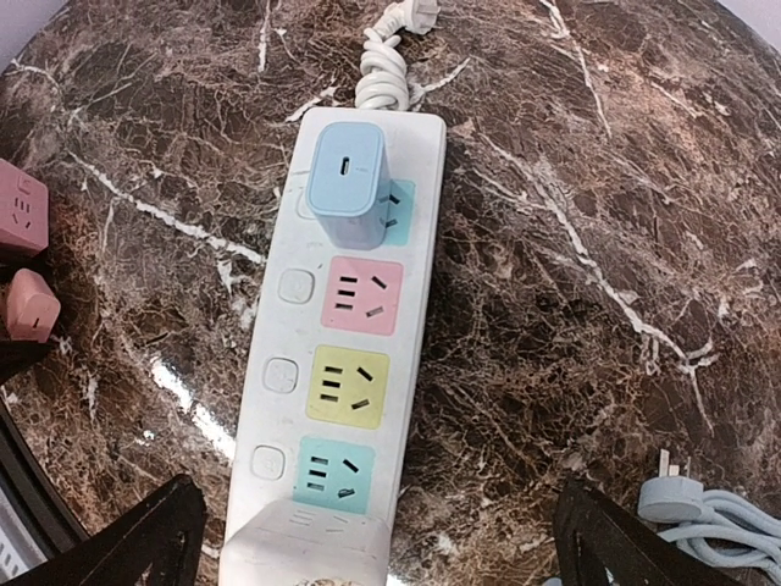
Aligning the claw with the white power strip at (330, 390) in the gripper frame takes 2.3 cm left and 3.0 cm down.
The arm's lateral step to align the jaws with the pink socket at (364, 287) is 0.8 cm left.
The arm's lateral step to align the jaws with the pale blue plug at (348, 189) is 1.2 cm left.
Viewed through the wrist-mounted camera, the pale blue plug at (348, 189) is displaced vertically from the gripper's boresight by 5.6 cm up.
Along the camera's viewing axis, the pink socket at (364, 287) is 19.0 cm out.
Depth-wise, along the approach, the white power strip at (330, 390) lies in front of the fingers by 8.4 cm.
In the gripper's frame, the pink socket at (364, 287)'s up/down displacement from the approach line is 0.8 cm up.
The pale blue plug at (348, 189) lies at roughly 15.5 cm from the camera.
